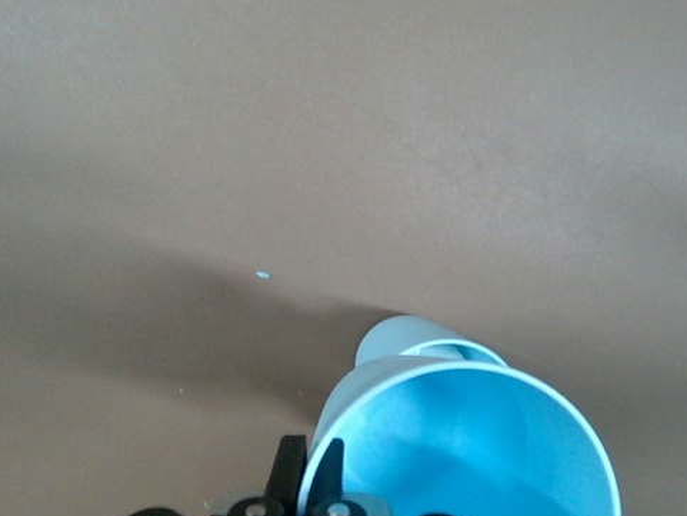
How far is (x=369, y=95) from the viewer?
0.295 m

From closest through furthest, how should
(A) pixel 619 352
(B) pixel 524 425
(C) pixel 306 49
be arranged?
(B) pixel 524 425 → (C) pixel 306 49 → (A) pixel 619 352

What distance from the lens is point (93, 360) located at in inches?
11.83

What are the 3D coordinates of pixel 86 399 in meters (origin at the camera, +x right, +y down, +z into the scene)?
(-0.143, 0.079, 0.303)

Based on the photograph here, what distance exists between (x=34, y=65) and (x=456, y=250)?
0.237m

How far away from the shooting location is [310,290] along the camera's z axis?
0.307m

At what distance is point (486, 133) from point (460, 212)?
4.4 cm

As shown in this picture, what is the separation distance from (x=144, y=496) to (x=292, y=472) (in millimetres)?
222

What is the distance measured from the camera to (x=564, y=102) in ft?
1.003

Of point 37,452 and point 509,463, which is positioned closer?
point 509,463

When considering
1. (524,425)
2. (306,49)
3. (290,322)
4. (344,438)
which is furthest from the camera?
(290,322)

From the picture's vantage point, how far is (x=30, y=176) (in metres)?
0.283

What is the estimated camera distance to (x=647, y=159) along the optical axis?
315 mm

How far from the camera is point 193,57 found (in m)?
0.283

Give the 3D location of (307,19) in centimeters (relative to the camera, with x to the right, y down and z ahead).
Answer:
(-1.8, -12.1, 28.6)

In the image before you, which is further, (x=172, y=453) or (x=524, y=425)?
(x=172, y=453)

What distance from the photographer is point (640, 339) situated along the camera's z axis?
0.332 m

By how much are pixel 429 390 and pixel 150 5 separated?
0.747 ft

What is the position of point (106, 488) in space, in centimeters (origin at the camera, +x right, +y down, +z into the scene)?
(-13.7, 13.3, 31.2)

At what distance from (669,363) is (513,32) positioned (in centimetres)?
21.9

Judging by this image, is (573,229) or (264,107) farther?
(573,229)

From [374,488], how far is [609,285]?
0.204 metres

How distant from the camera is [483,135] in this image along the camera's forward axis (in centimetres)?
30.4
